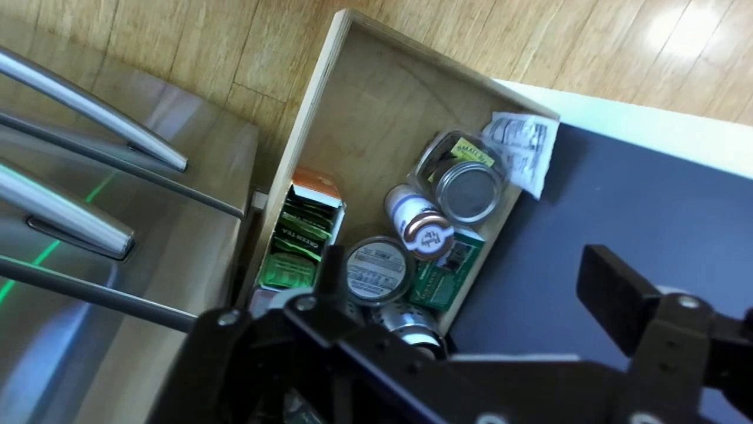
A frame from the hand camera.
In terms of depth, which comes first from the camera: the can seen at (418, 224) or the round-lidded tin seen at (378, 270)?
can
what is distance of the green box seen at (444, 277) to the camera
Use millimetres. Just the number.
667
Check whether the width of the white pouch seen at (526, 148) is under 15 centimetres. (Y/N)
Y
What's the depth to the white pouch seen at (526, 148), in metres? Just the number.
0.611
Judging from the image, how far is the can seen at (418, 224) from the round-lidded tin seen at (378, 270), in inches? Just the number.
5.1
